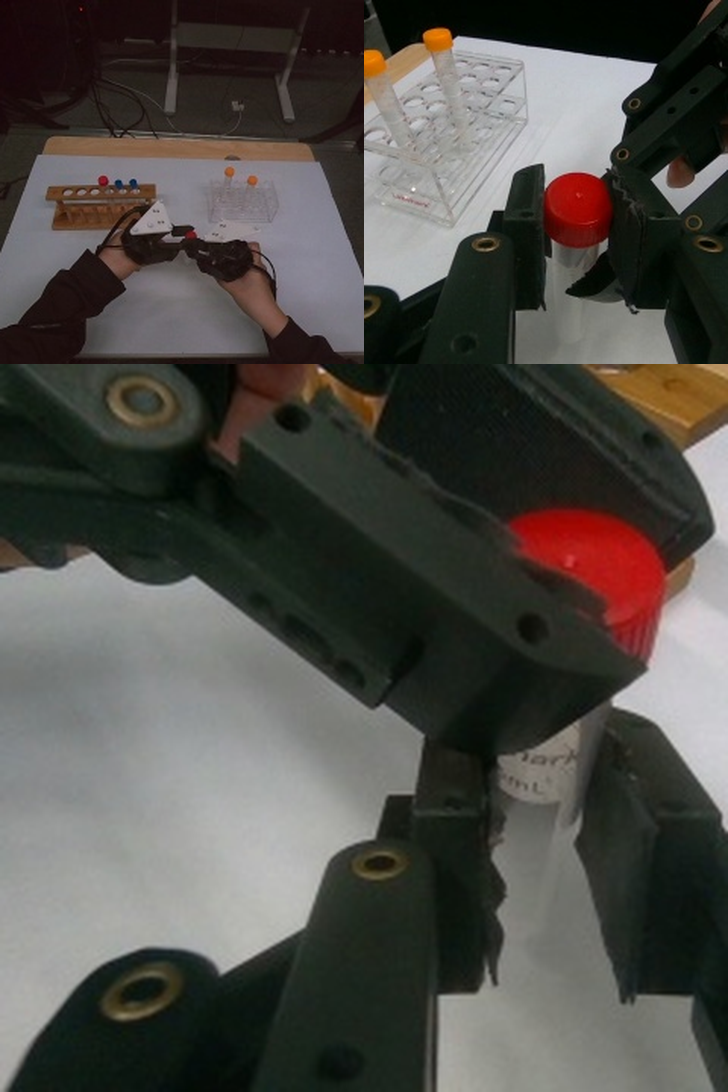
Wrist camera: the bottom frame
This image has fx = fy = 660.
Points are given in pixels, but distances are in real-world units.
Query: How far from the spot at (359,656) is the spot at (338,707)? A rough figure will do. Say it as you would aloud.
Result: Eighteen centimetres
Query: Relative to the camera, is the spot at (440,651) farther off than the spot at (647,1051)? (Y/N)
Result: N
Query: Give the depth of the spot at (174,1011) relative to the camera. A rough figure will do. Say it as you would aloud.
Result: Six centimetres
